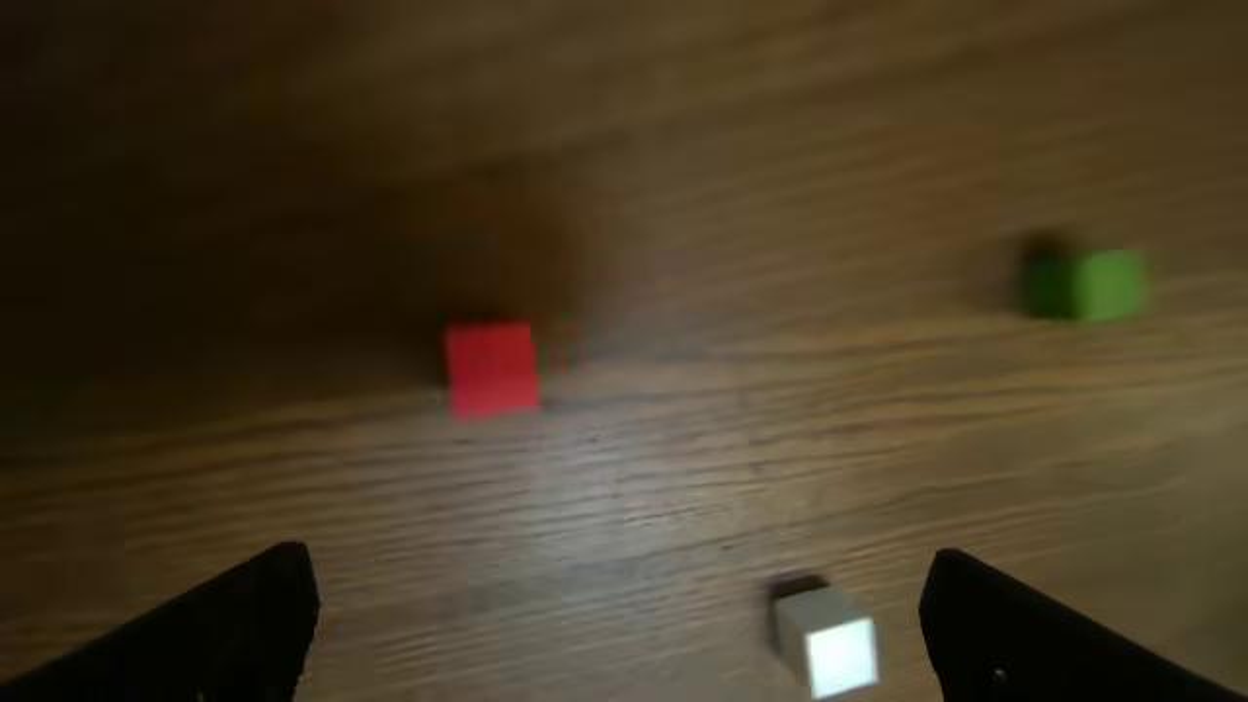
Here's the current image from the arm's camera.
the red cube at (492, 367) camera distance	21 cm
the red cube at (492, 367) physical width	3 cm
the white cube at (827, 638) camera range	23 cm
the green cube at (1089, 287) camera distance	25 cm
